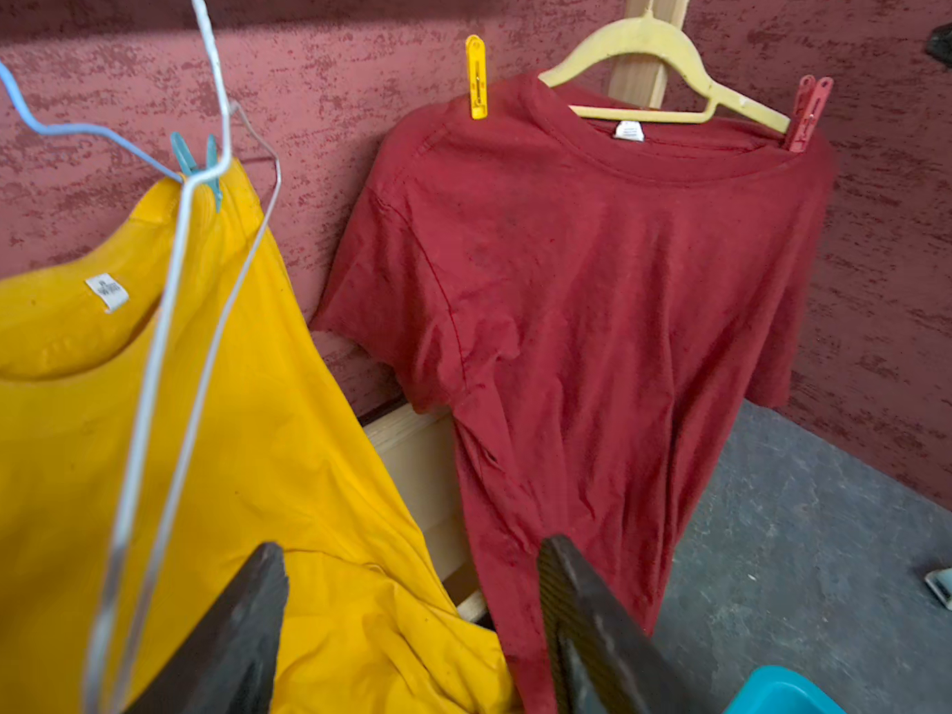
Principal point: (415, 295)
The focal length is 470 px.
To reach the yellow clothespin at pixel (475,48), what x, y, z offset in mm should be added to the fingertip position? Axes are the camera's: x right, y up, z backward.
48, 230, -263
